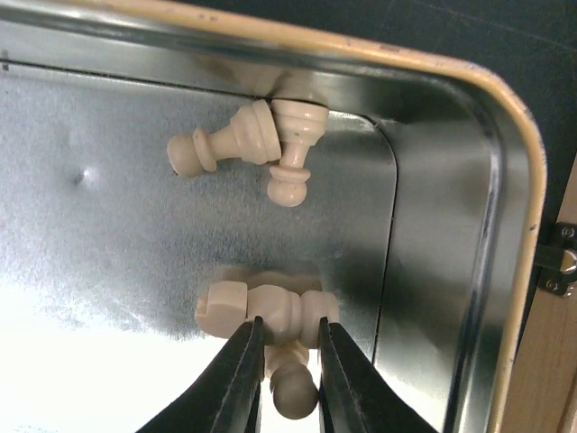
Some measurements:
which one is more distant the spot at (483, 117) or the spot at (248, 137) the spot at (248, 137)
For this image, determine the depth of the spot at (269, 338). 9.4 cm
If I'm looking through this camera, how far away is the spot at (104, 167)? 9.6 cm
